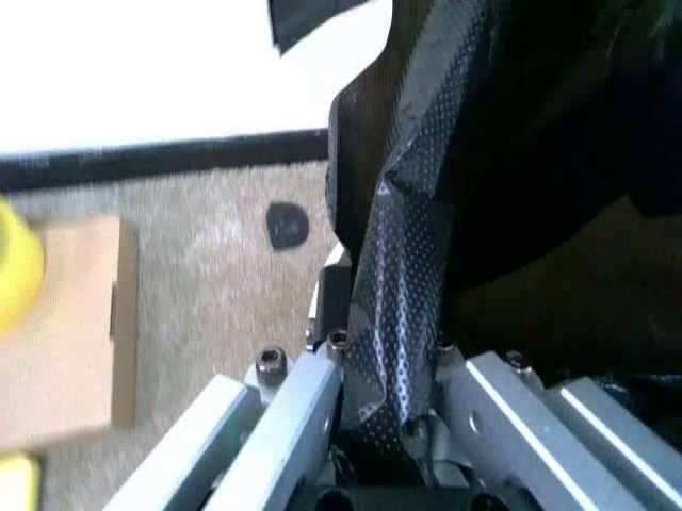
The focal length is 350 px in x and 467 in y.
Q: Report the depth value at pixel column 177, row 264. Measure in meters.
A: ~0.460 metres
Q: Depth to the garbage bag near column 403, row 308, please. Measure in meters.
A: ~0.084 metres
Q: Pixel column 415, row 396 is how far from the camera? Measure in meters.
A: ~0.081 metres
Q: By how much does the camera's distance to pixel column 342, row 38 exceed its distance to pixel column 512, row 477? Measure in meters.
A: ~0.347 metres
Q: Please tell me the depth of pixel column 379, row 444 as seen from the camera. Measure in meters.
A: ~0.080 metres
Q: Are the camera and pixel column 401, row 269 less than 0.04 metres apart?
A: Nope
